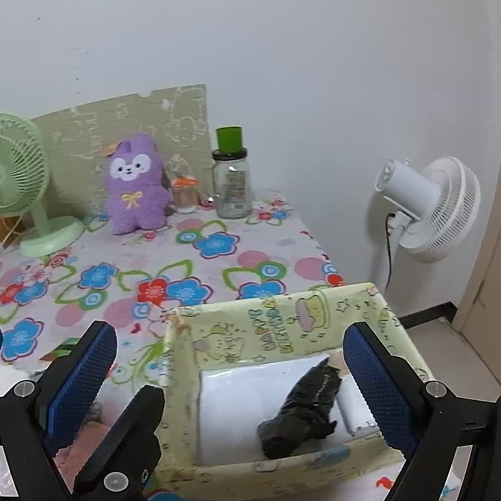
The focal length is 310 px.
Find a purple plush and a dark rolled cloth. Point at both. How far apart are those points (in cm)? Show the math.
Purple plush: at (135, 190), depth ≈ 60.7 cm
Dark rolled cloth: at (301, 412), depth ≈ 21.6 cm
Gap across the image ≈ 35.2 cm
Depth gap = 60.7 - 21.6 = 39.1 cm
Distance = √(gap across the image² + depth gap²) = √(35.2² + 39.1²) = 52.6 cm
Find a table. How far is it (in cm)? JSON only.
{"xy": [153, 259], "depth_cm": 53.2}
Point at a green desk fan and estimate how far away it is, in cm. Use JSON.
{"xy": [9, 180], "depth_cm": 45.4}
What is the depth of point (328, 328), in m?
0.283
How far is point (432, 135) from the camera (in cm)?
74.0
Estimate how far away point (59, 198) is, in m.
0.710
